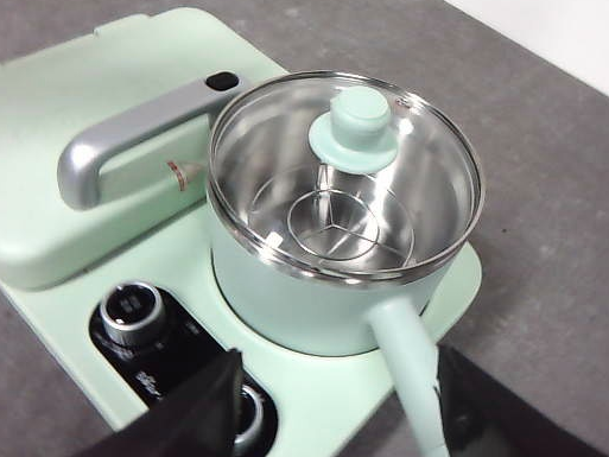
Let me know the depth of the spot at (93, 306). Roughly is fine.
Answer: In camera coordinates, the spot at (93, 306) has a depth of 13 inches.
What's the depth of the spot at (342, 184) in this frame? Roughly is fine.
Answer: The spot at (342, 184) sits 13 inches from the camera.
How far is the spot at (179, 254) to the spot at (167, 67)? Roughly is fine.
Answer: The direct distance between the spot at (179, 254) and the spot at (167, 67) works out to 6 inches.
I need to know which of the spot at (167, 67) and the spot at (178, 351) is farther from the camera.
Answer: Looking at the spot at (167, 67) and the spot at (178, 351), the one further back is the spot at (167, 67).
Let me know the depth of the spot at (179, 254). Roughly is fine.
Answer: The spot at (179, 254) is at a depth of 14 inches.
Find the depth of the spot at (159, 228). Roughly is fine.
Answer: Along the camera's viewing axis, the spot at (159, 228) is 15 inches out.
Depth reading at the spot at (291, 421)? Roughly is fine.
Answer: Looking through the camera, the spot at (291, 421) is about 12 inches away.
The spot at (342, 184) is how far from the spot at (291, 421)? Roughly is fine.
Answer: The distance of the spot at (291, 421) from the spot at (342, 184) is about 6 inches.
